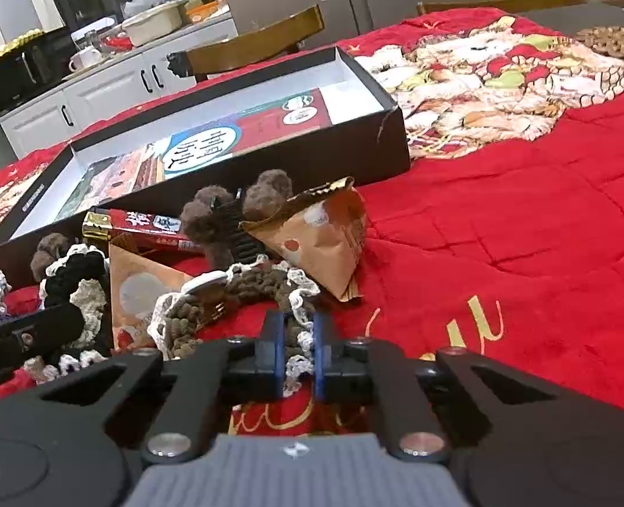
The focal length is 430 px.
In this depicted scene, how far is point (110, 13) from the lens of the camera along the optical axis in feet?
6.184

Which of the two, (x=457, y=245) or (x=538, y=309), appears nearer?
(x=538, y=309)

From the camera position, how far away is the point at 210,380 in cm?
7.8

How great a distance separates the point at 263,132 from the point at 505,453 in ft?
1.102

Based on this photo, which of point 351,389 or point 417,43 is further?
point 417,43

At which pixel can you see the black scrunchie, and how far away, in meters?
(73, 288), 0.195 meters

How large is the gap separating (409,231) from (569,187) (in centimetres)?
9.0

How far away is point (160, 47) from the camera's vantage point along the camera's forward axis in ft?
5.308

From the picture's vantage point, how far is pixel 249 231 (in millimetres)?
200

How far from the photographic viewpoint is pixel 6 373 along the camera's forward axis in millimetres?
124

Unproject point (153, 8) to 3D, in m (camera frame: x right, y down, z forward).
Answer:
(-0.688, -1.052, 1.561)

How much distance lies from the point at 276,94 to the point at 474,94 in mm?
193

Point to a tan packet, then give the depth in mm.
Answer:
[322, 244], 176 mm

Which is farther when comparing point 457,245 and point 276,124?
point 276,124

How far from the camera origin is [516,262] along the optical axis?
0.563 feet

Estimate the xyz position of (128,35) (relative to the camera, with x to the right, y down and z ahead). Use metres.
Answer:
(-0.825, -0.968, 1.638)

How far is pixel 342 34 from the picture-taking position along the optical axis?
1.322 meters

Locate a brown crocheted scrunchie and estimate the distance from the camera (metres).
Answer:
(238, 297), 0.176 metres

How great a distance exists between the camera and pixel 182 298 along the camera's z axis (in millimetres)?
160

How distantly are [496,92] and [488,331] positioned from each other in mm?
241
